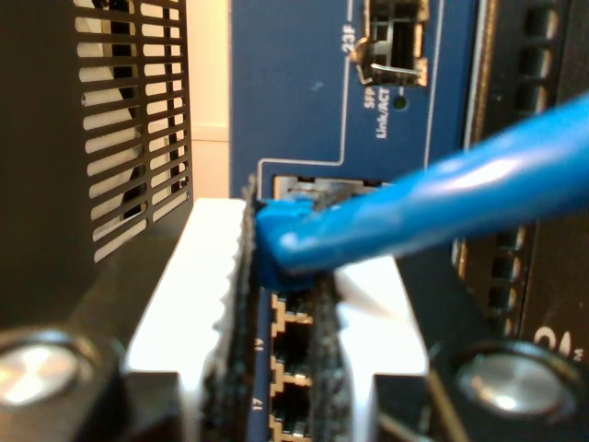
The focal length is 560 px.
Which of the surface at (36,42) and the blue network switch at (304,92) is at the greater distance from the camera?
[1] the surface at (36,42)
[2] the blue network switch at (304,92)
1
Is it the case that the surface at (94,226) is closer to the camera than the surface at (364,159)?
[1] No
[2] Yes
1
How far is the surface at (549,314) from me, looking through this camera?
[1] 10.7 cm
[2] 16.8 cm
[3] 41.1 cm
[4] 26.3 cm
1
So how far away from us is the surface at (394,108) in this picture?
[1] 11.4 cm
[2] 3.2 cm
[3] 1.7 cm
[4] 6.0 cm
1
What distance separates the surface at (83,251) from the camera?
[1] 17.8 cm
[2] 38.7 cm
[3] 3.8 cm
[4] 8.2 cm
2
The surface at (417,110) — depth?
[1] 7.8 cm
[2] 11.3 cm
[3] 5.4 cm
2
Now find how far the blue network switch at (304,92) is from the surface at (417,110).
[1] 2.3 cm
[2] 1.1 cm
1
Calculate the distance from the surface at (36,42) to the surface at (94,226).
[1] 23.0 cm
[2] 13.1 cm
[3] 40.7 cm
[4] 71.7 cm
2
